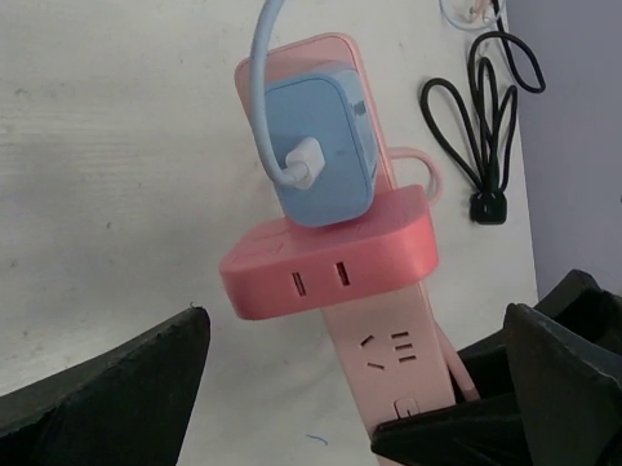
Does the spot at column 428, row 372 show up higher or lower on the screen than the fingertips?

Lower.

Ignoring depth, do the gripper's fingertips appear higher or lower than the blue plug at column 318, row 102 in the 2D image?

Lower.

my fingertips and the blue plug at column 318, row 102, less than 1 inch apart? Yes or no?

No.

